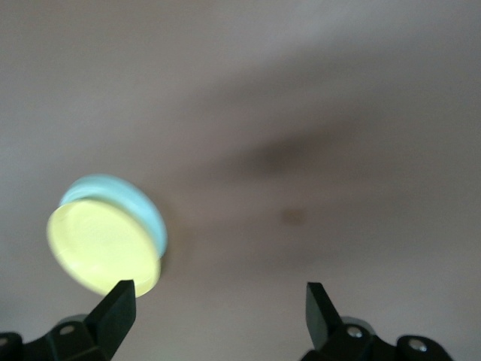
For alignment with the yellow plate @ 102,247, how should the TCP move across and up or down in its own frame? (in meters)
Left: 0.207 meters and down: 0.078 meters.
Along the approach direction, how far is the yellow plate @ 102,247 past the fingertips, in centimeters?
28.7 centimeters.
